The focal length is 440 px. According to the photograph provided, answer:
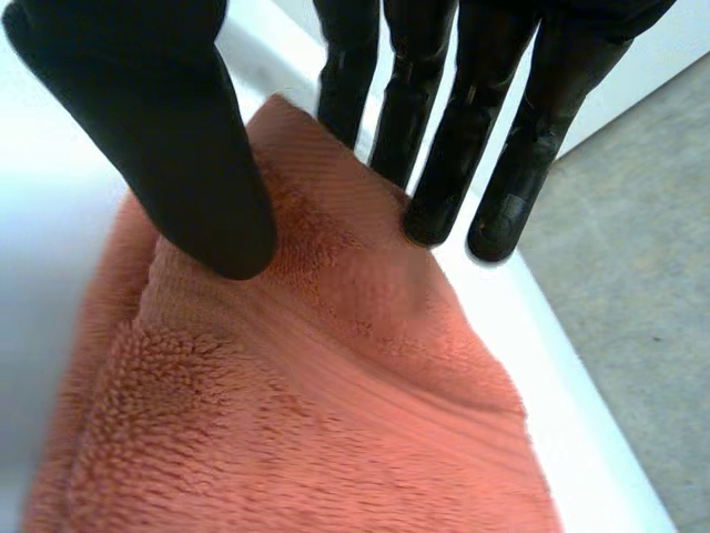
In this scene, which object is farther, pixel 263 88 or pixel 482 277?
pixel 482 277

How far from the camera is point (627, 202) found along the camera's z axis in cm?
67.7

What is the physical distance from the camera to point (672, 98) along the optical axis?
69.2cm

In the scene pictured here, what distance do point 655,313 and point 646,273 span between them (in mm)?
61

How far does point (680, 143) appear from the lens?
2.157ft

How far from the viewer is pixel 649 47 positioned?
667 millimetres

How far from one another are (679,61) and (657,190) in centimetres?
22.4

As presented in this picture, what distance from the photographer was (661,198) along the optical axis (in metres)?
0.645

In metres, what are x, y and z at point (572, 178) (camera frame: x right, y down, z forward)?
(0.388, -0.148, 0.760)

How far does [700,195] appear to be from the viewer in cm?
61.0

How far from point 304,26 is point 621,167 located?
0.543 metres

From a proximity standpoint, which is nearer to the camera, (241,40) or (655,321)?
(241,40)

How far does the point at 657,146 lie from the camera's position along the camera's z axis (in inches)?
26.77

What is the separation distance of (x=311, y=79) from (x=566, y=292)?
1.652ft

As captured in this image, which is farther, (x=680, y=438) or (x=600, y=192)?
(x=600, y=192)

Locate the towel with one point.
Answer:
[312, 422]

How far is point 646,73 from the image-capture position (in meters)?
0.701

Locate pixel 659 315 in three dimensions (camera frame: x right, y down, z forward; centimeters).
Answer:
(41.8, 7.2, 58.7)
